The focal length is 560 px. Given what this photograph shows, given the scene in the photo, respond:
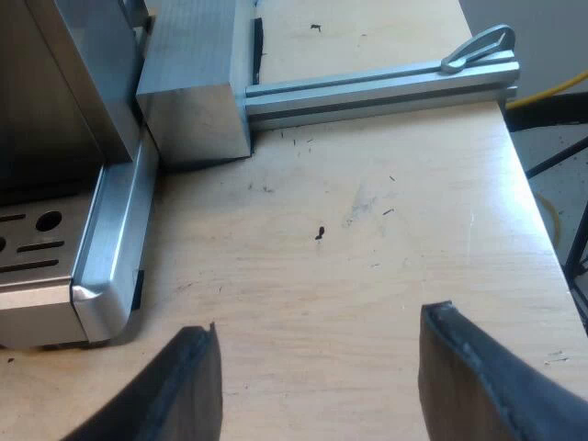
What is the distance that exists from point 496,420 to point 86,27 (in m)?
0.39

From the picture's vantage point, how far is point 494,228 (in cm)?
40.9

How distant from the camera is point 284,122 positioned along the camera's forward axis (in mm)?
512

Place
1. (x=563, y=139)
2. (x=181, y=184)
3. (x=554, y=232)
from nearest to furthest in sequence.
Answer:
(x=181, y=184), (x=554, y=232), (x=563, y=139)

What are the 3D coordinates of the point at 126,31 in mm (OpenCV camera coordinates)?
(-145, -164, 465)

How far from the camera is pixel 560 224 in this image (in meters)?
1.40

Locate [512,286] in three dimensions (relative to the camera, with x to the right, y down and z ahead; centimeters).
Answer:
(14.0, 3.7, 37.7)

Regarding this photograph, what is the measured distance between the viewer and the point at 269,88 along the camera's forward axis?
0.51 metres

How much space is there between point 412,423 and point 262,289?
139 mm

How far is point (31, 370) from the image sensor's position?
0.39 metres

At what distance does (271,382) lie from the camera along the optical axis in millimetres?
357

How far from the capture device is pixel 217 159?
49.5cm

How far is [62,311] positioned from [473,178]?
31.3 cm

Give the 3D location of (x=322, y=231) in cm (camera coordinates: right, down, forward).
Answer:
(1.6, 0.1, 43.1)

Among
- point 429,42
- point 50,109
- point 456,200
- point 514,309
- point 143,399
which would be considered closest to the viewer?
point 143,399

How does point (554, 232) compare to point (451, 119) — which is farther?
point (554, 232)

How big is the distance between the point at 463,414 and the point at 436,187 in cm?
35.7

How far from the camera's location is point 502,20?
52.14 inches

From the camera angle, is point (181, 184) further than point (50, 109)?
Yes

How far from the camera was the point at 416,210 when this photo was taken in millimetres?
431

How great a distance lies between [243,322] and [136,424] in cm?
30.9

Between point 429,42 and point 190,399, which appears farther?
point 429,42

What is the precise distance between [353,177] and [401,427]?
0.688ft
